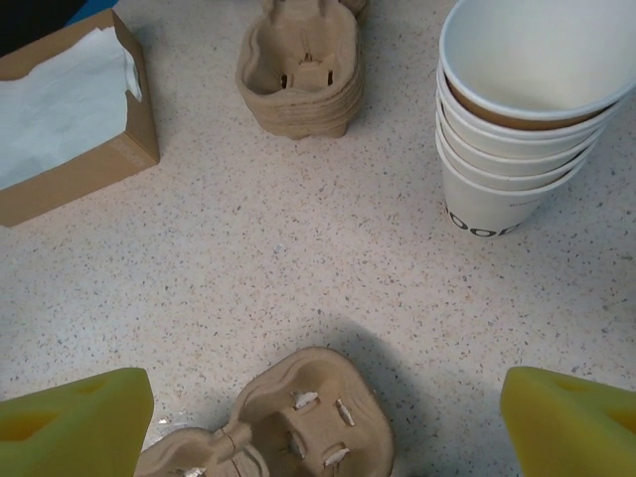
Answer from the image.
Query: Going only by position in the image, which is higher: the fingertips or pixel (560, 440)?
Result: The fingertips are higher in the image.
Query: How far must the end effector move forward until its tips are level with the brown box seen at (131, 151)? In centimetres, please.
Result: Looking down the gripper's axis, the fingertips are behind the brown box seen at (131, 151) by 33.9 cm.
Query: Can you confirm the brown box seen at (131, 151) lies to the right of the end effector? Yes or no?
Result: no
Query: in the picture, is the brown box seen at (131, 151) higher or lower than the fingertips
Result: In the picture, the brown box seen at (131, 151) appears higher than the fingertips.
